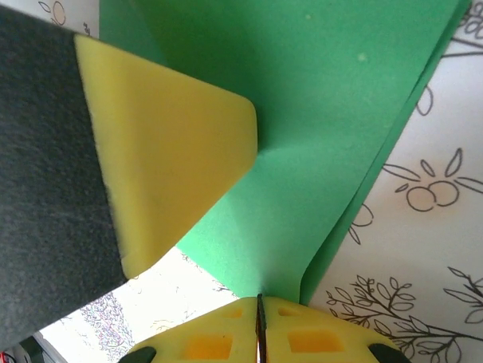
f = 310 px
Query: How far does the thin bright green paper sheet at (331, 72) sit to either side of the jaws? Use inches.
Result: Right 0.5 inches
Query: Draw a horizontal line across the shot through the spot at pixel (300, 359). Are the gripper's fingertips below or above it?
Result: Above
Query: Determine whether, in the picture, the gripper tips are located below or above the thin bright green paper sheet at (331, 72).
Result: Below
